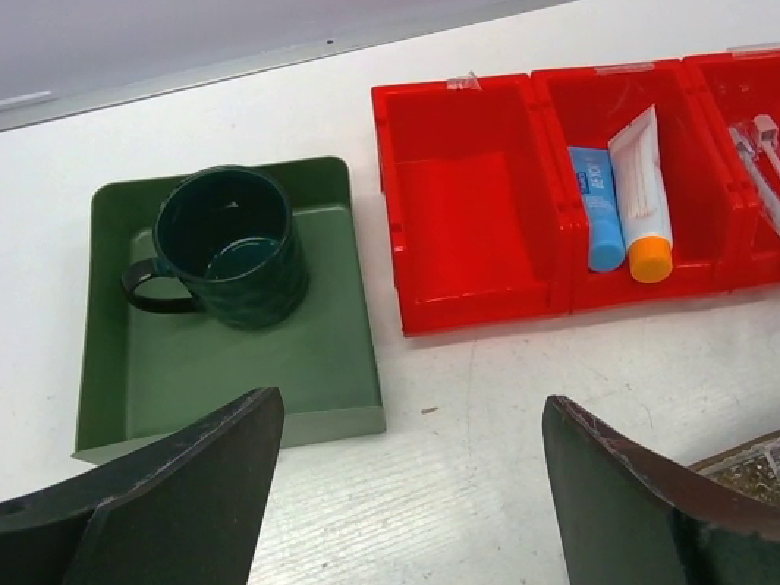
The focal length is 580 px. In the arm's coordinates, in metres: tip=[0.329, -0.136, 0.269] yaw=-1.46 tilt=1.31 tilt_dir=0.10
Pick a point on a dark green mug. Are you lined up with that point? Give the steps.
Dark green mug: pixel (225, 238)
Going straight down, the gripper lands at: (412, 524)
Error right in the image ~ -0.146 m
Error up in the image ~ 0.200 m
Image right, in the arm's axes = (cos(yaw), sin(yaw)) = (cos(-1.46), sin(-1.46)) = (0.111, -0.994)
Image up, in the arm's axes = (-sin(yaw), cos(yaw)) = (0.994, 0.111)
Move = error right * image right + error up * image up = -0.146 * (0.111, -0.994) + 0.200 * (0.994, 0.111) = (0.183, 0.167) m
New position = tip + move = (0.329, -0.136) + (0.183, 0.167) = (0.512, 0.031) m
Length of the move = sqrt(0.183**2 + 0.167**2) = 0.248 m
Lined up (within 0.02 m)? 0.248 >= 0.02, so no
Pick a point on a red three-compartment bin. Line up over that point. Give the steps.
Red three-compartment bin: pixel (486, 214)
Going straight down, the gripper lands at: (412, 524)
Error right in the image ~ 0.053 m
Error up in the image ~ 0.239 m
Image right, in the arm's axes = (cos(yaw), sin(yaw)) = (cos(-1.46), sin(-1.46)) = (0.111, -0.994)
Image up, in the arm's axes = (-sin(yaw), cos(yaw)) = (0.994, 0.111)
Move = error right * image right + error up * image up = 0.053 * (0.111, -0.994) + 0.239 * (0.994, 0.111) = (0.243, -0.026) m
New position = tip + move = (0.329, -0.136) + (0.243, -0.026) = (0.572, -0.162) m
Length of the move = sqrt(0.243**2 + (-0.026)**2) = 0.244 m
Lined up before moving (within 0.02 m)? 0.244 >= 0.02, so no
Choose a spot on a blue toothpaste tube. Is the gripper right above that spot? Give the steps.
Blue toothpaste tube: pixel (590, 163)
Going straight down, the gripper lands at: (412, 524)
Error right in the image ~ 0.134 m
Error up in the image ~ 0.274 m
Image right, in the arm's axes = (cos(yaw), sin(yaw)) = (cos(-1.46), sin(-1.46)) = (0.111, -0.994)
Image up, in the arm's axes = (-sin(yaw), cos(yaw)) = (0.994, 0.111)
Move = error right * image right + error up * image up = 0.134 * (0.111, -0.994) + 0.274 * (0.994, 0.111) = (0.287, -0.103) m
New position = tip + move = (0.329, -0.136) + (0.287, -0.103) = (0.616, -0.239) m
Length of the move = sqrt(0.287**2 + (-0.103)**2) = 0.305 m
Lined up (within 0.02 m)? 0.305 >= 0.02, so no
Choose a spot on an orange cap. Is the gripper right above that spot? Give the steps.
Orange cap: pixel (648, 252)
Going straight down, the gripper lands at: (412, 524)
Error right in the image ~ 0.152 m
Error up in the image ~ 0.166 m
Image right, in the arm's axes = (cos(yaw), sin(yaw)) = (cos(-1.46), sin(-1.46)) = (0.111, -0.994)
Image up, in the arm's axes = (-sin(yaw), cos(yaw)) = (0.994, 0.111)
Move = error right * image right + error up * image up = 0.152 * (0.111, -0.994) + 0.166 * (0.994, 0.111) = (0.182, -0.133) m
New position = tip + move = (0.329, -0.136) + (0.182, -0.133) = (0.511, -0.269) m
Length of the move = sqrt(0.182**2 + (-0.133)**2) = 0.225 m
Lined up (within 0.02 m)? 0.225 >= 0.02, so no
